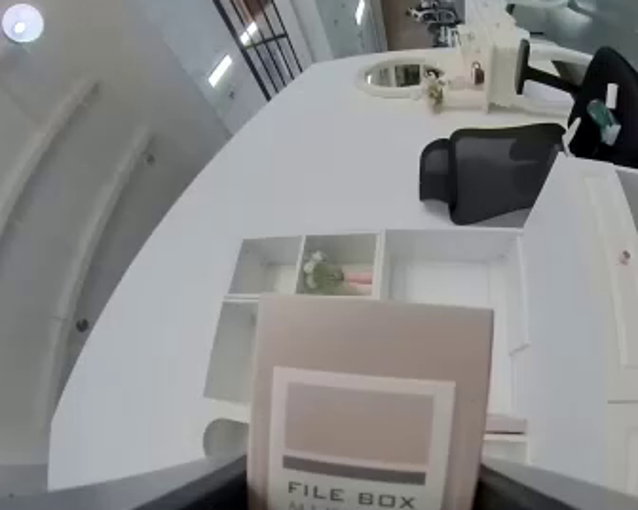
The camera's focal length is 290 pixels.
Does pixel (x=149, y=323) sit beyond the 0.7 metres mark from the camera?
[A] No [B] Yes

B

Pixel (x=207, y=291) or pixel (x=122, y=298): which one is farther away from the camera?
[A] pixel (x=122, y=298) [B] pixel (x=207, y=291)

A

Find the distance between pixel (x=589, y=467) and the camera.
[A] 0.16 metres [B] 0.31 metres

B

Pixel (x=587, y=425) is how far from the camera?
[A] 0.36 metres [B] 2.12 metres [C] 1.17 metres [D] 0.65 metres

A

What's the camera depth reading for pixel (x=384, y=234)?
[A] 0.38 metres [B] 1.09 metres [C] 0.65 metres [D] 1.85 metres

B

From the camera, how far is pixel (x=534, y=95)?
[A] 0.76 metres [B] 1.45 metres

B

